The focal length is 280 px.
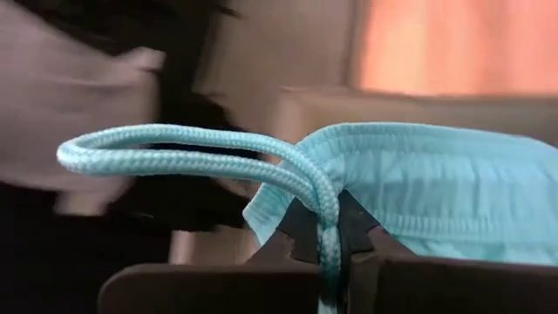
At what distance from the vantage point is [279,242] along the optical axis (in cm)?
6.7

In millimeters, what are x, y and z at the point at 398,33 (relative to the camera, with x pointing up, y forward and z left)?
(238, 529, -218)

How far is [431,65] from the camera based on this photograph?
1.552ft

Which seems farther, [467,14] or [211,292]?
[467,14]

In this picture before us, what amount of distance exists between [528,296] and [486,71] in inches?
19.76

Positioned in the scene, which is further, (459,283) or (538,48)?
(538,48)

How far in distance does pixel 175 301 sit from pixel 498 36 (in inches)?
22.38

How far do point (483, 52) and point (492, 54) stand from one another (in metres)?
0.012

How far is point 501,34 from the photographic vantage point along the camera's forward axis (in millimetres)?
430

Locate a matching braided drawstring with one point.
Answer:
(200,157)

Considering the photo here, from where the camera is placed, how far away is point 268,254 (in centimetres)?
6.2

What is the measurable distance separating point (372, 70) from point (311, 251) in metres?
0.531

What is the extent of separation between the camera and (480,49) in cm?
44.0

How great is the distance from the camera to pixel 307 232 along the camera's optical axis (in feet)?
0.240

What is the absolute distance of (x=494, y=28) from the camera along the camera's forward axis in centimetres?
44.0

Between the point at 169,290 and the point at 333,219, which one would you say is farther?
the point at 333,219

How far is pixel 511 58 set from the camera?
0.412m

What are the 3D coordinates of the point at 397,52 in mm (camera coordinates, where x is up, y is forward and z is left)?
(196, 516, -211)
